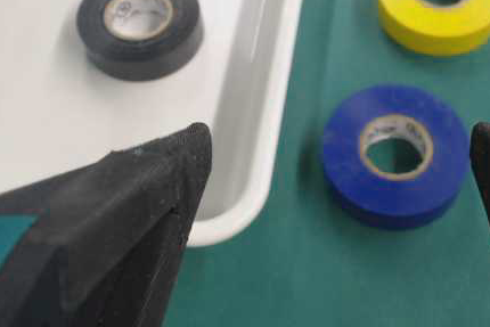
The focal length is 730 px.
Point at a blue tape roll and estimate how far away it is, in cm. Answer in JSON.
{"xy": [391, 202], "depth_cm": 34.6}
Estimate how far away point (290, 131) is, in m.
0.39
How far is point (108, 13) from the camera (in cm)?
39.9
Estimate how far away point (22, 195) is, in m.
0.11
